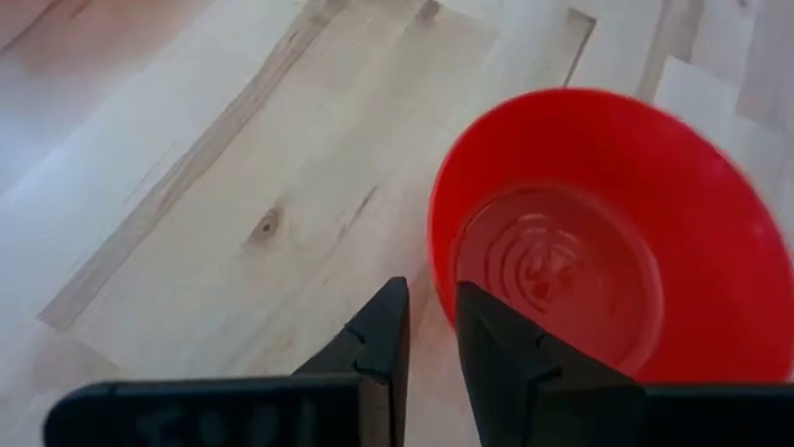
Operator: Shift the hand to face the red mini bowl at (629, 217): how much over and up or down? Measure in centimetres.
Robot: To face the red mini bowl head-on, the hand should translate 8.8 cm to the right and 0.0 cm up.
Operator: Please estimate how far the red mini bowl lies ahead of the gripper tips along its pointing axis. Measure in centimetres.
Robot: Along the tool axis, the red mini bowl sits beyond the tool tip by 6.7 cm.
